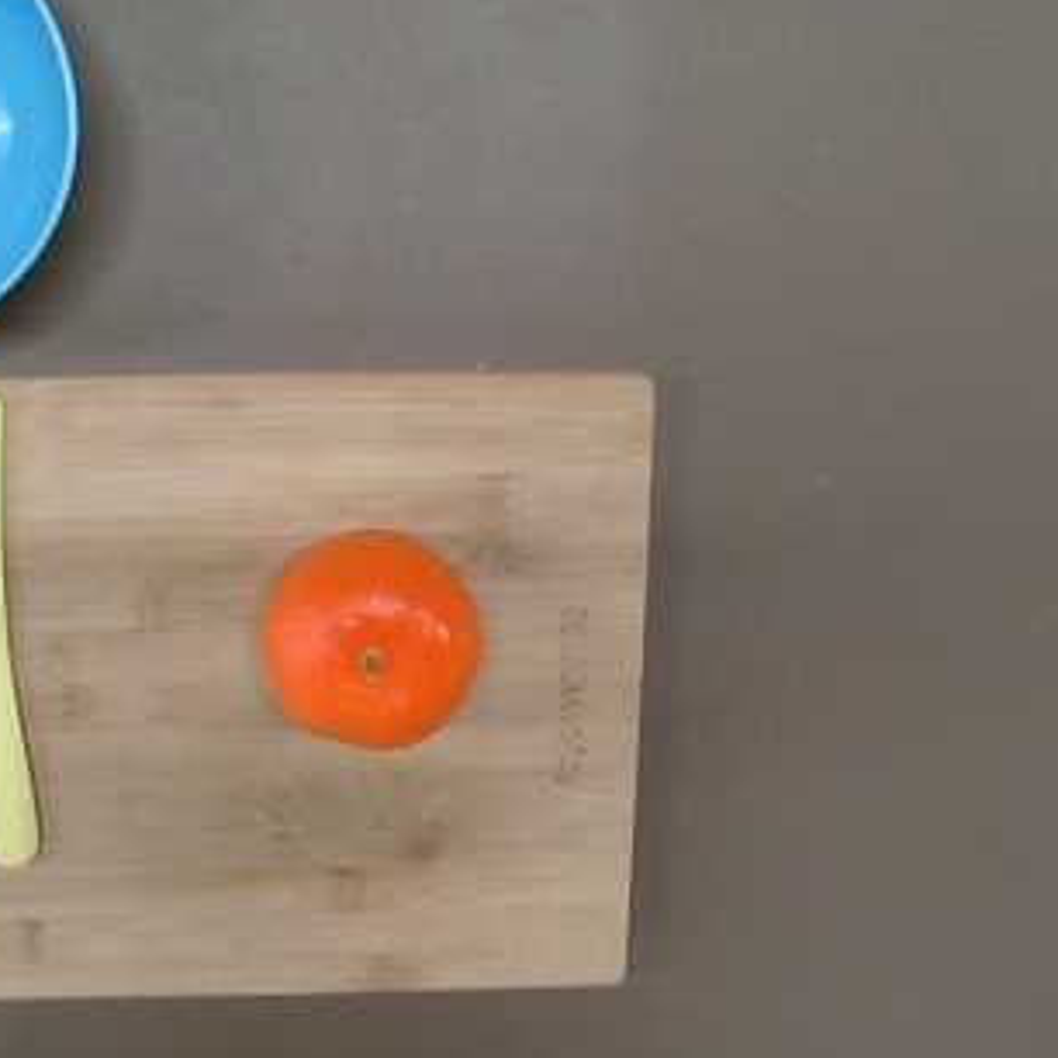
1. Hey, in this wrist-cam shot, is the cutting board at (236,855) down or up from the orange at (375,634)? Answer in JSON.
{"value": "down"}
2. With the gripper fingers opening to 3 cm, is the orange at (375,634) too wide to fit between them? Answer in JSON.
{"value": true}
3. Is it left or right that the cutting board at (236,855) needs to move in order to be horizontally centred in the image? Answer in JSON.
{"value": "right"}
